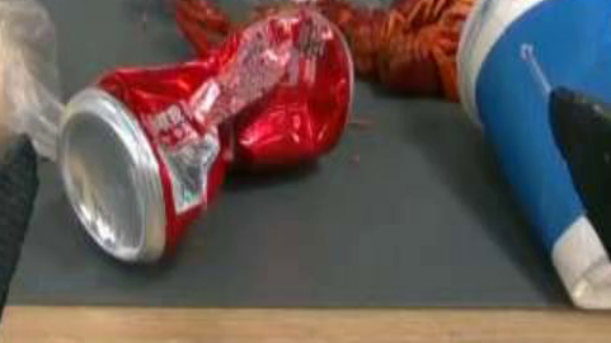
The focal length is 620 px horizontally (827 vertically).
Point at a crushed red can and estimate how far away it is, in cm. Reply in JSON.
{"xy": [155, 137], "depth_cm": 22.4}
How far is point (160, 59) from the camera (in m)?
0.384
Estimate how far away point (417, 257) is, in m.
0.264
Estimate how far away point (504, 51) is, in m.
0.292
